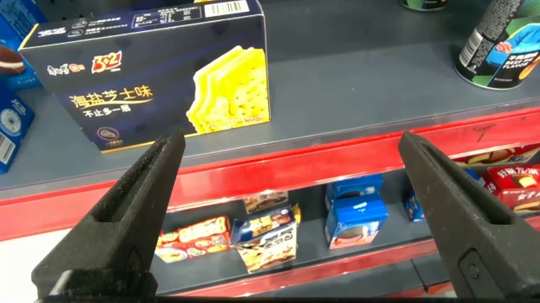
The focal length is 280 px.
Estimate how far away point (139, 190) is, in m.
0.089
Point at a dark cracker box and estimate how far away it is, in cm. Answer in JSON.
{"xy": [160, 71], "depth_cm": 20.8}
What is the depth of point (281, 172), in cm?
26.3
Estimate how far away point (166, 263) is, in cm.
59.3
